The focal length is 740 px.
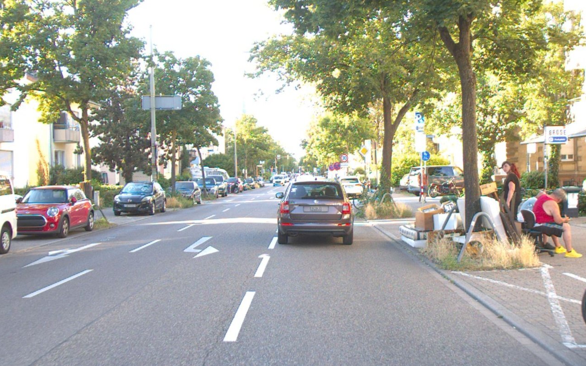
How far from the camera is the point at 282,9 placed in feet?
50.1

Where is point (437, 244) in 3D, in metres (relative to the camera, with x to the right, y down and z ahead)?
(2.77, 1.13, 14.05)

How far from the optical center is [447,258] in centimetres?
1267

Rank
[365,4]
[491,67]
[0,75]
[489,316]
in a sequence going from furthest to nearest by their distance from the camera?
[0,75], [491,67], [365,4], [489,316]

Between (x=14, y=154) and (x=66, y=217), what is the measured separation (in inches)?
1114

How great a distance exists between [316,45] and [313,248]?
9.42m

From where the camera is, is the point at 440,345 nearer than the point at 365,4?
Yes

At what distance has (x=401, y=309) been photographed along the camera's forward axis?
8708mm

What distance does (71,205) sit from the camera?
22036 millimetres

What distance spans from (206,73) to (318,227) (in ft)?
91.7

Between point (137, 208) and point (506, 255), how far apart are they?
77.1ft

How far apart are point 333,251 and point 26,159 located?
38.8 meters

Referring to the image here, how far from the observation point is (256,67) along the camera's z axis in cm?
3146

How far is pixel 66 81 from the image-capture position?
81.2 feet

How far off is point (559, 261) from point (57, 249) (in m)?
11.5

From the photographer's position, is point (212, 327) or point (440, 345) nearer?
point (440, 345)

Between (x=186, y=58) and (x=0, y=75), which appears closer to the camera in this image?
(x=0, y=75)

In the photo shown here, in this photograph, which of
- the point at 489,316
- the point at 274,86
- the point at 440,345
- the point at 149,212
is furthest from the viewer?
the point at 149,212

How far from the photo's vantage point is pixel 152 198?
1310 inches

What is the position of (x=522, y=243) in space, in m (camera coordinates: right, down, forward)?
(3.87, 0.98, 12.30)

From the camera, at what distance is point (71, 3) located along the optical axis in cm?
2625

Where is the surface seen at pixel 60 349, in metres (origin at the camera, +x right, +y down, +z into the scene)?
(-2.07, 1.41, 6.65)

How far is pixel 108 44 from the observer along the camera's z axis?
2594 cm
